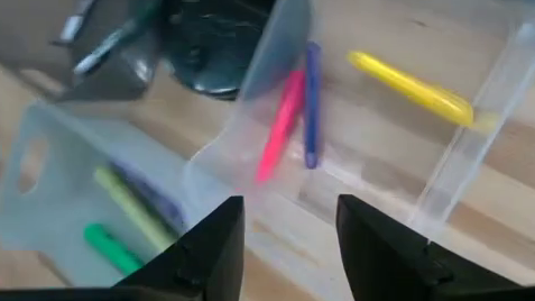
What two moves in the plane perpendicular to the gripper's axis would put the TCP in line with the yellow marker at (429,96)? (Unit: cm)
9.5 to the right; 0.7 up

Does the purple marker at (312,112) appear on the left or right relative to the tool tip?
right

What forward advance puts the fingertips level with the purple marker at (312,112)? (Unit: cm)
15.3

